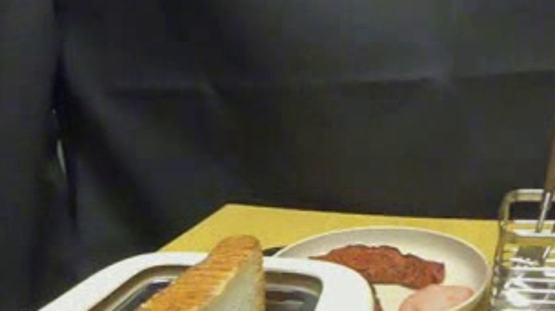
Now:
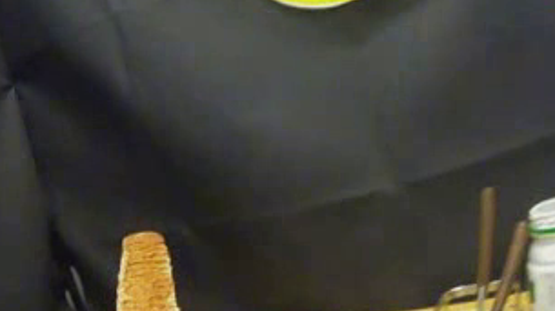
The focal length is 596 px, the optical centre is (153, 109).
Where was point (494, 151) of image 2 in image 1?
[552, 65]
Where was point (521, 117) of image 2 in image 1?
out of view
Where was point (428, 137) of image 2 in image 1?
[486, 35]
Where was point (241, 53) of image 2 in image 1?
out of view
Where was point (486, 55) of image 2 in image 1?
out of view
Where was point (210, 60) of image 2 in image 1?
out of view
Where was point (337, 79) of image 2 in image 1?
out of view
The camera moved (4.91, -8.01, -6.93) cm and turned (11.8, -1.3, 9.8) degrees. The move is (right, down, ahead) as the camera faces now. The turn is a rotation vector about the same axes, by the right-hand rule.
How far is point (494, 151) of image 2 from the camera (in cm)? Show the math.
In image 1: (552, 65)
Lens distortion: too large to triangulate
Depth by eye ≈ 65.8 cm
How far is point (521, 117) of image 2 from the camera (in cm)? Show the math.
In image 1: out of view, so can't triangulate
Depth by eye ≈ 63.8 cm
